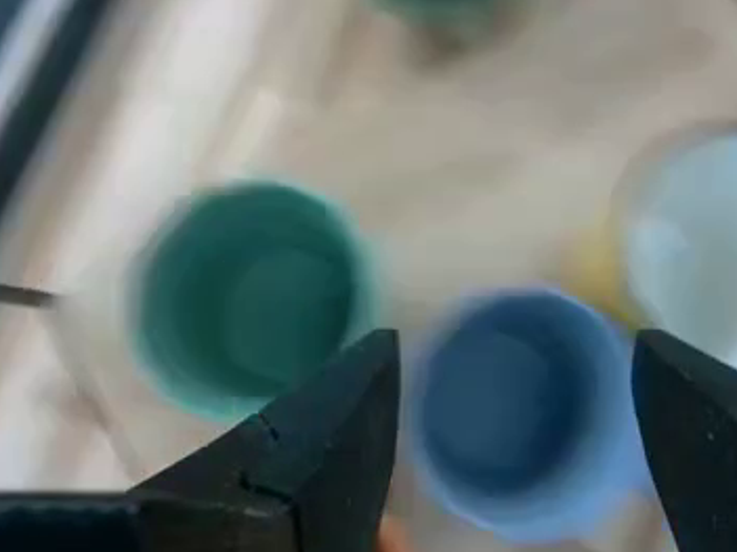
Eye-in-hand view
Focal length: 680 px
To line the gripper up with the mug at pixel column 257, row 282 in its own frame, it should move 0.111 m to the left and 0.074 m down.
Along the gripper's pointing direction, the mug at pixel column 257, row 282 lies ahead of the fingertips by 0.205 m.
